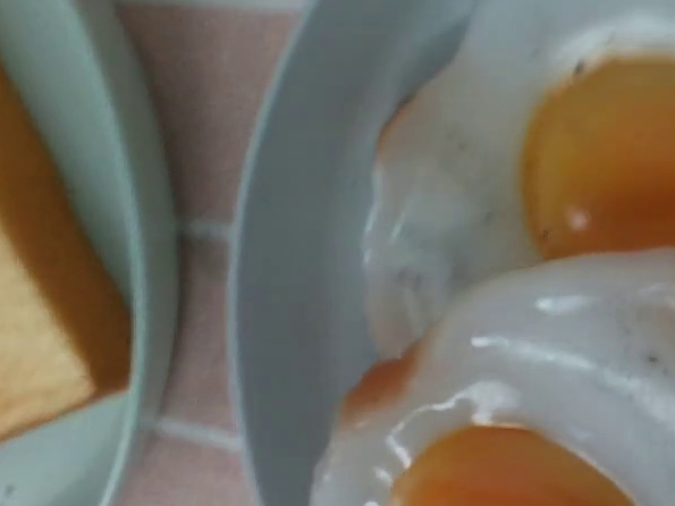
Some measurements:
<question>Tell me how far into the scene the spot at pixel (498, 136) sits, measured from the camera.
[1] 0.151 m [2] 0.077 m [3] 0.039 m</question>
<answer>1</answer>
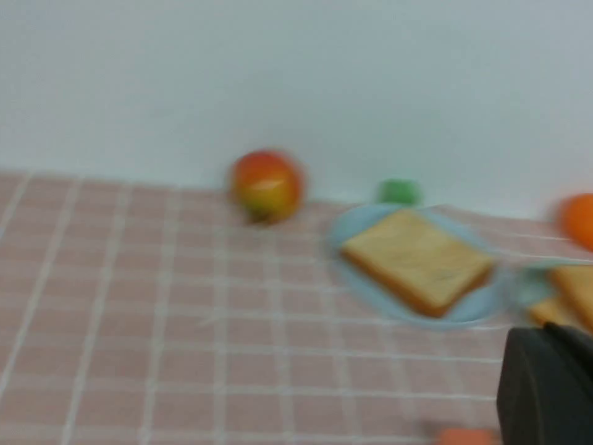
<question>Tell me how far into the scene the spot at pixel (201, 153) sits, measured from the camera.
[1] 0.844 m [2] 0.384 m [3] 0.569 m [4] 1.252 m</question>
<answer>3</answer>
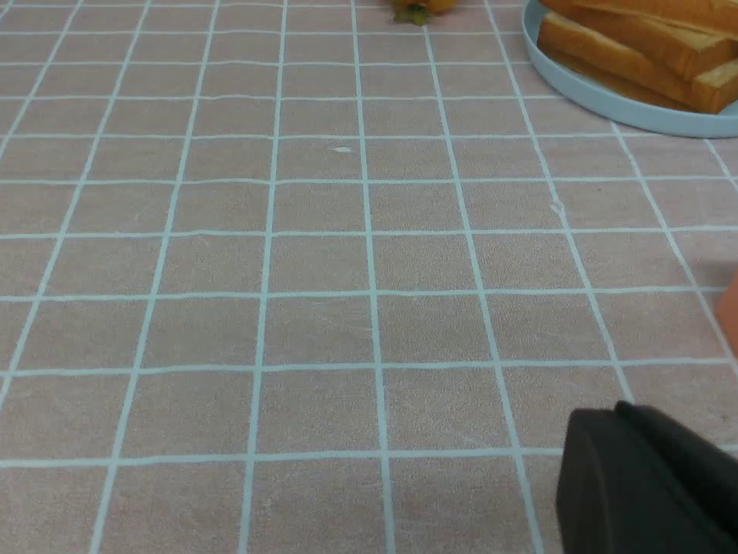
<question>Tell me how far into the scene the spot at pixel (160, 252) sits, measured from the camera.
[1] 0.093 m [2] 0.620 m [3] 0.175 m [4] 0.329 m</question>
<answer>4</answer>
